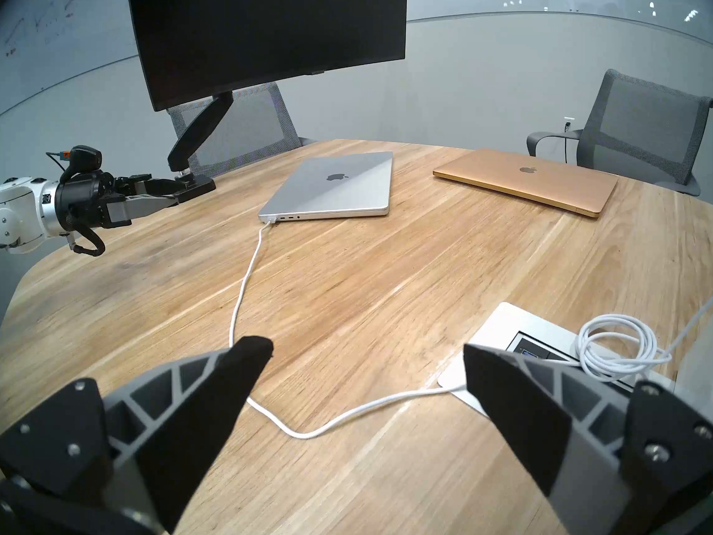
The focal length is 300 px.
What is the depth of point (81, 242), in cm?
56.0
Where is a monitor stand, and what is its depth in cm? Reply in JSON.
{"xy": [201, 128], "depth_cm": 63.8}
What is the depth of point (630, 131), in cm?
87.3
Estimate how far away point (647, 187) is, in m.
0.488
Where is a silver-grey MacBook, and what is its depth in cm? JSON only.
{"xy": [347, 186], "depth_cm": 55.8}
